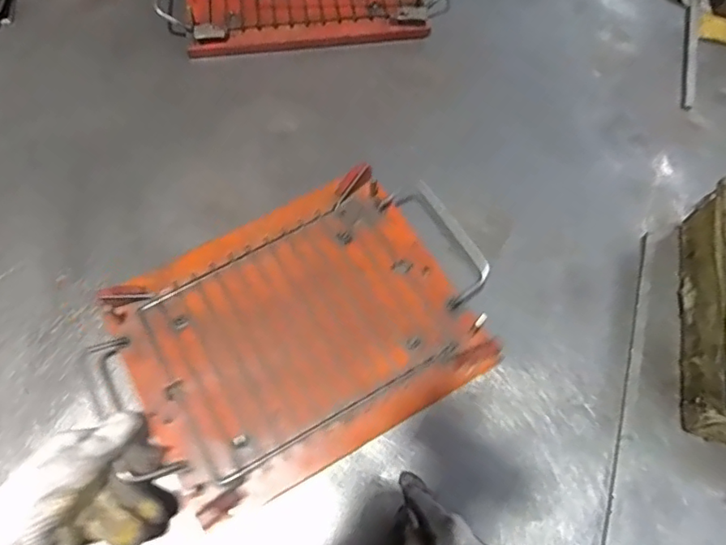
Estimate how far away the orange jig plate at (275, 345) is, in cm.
50.6
